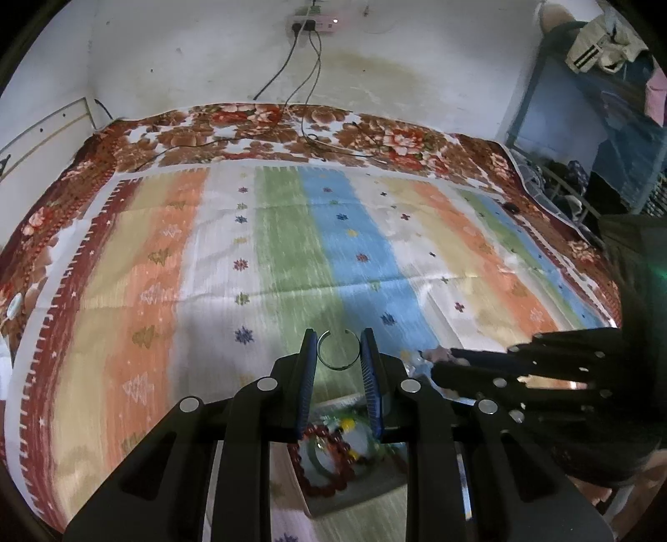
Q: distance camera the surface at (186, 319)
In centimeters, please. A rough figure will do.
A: 27
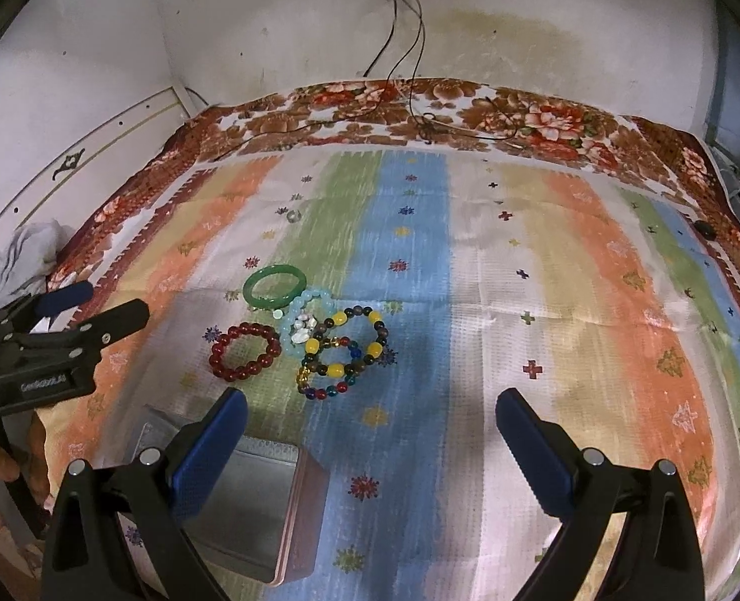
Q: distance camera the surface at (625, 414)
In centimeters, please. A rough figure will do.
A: 20
